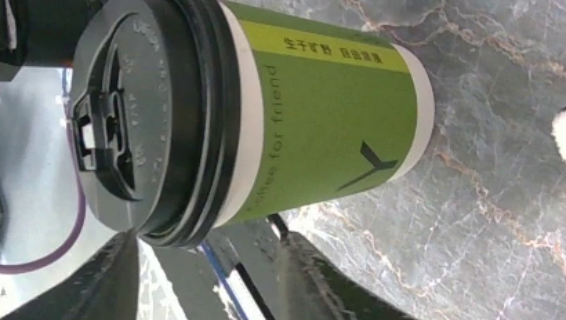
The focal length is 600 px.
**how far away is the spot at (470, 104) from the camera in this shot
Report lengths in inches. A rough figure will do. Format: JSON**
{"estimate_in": 9}

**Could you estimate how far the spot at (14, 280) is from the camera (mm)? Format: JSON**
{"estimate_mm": 748}

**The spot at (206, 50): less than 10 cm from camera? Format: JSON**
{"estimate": false}

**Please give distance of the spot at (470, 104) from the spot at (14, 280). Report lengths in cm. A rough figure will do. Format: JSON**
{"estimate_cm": 69}

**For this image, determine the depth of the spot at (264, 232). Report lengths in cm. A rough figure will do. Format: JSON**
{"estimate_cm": 33}

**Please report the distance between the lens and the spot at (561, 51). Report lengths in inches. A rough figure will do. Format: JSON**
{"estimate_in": 8}

